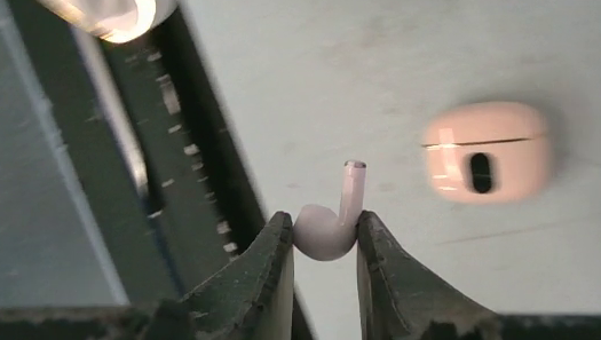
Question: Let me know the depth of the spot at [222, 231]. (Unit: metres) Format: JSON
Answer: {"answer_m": 0.321}

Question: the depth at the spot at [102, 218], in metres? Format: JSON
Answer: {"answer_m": 0.375}

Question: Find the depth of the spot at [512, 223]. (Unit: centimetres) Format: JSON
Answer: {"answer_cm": 23.0}

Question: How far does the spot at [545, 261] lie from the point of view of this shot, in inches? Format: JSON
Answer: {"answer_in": 8.9}

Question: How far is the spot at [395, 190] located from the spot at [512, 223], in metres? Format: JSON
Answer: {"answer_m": 0.060}

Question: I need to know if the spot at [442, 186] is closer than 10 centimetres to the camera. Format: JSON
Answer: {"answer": false}

